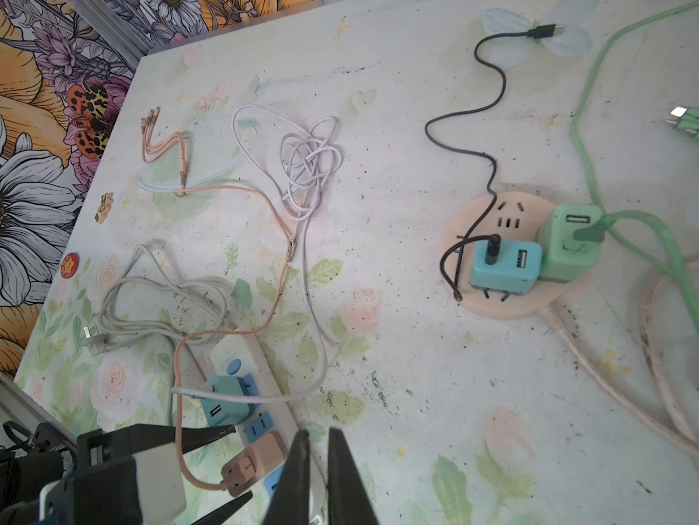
For this image, determine the depth of the point at (100, 379).
Answer:
The camera's distance to the point at (100, 379) comes out to 413 mm.
Could you figure out which of the point at (93, 314) and the point at (398, 211) is farther away?
Answer:
In terms of distance to the camera, between the point at (93, 314) and the point at (398, 211) the larger belongs to the point at (93, 314).
Compute the depth of the point at (289, 250) in camera coordinates.
Answer:
Looking through the camera, the point at (289, 250) is about 362 mm away.
